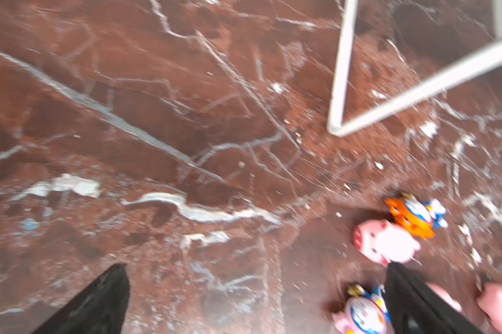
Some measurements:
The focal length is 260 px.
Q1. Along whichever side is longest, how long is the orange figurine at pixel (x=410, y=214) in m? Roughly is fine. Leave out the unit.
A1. 0.06

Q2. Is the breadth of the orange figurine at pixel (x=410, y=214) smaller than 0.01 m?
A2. no

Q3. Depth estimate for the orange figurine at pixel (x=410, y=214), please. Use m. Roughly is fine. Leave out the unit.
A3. 0.23

